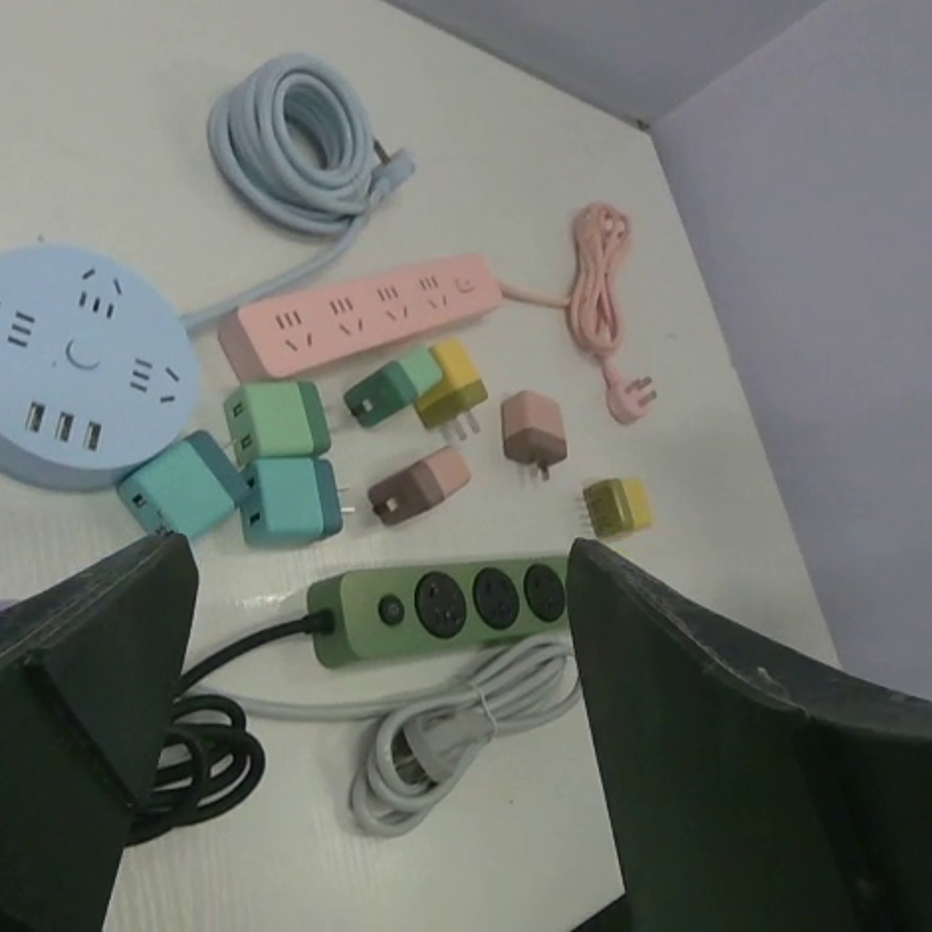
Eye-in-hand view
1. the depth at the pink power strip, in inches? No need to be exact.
16 inches
